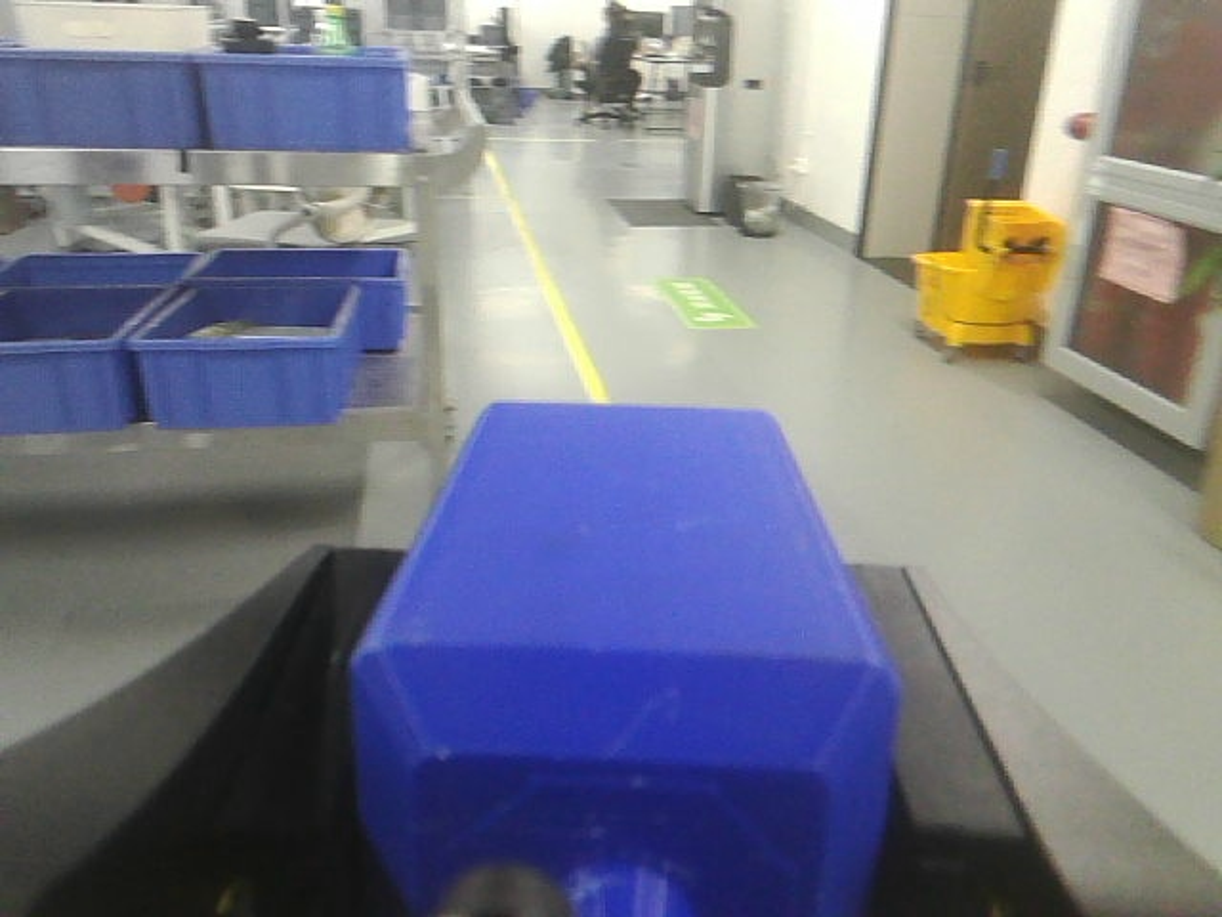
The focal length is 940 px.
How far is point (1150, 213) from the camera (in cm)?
256.2
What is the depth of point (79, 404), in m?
1.647
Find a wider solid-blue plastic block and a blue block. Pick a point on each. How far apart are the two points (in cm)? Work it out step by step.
Wider solid-blue plastic block: pixel (625, 686), depth ≈ 7.3 cm
Blue block: pixel (65, 363), depth ≈ 162.0 cm
Offset across the image ≈ 89.8 cm
Depth offset = 162.0 - 7.3 = 154.7 cm
Straight-line distance = sqrt(offset across the image^2 + depth offset^2) = sqrt(89.8^2 + 154.7^2) = 178.9 cm
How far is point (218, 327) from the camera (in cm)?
199.2
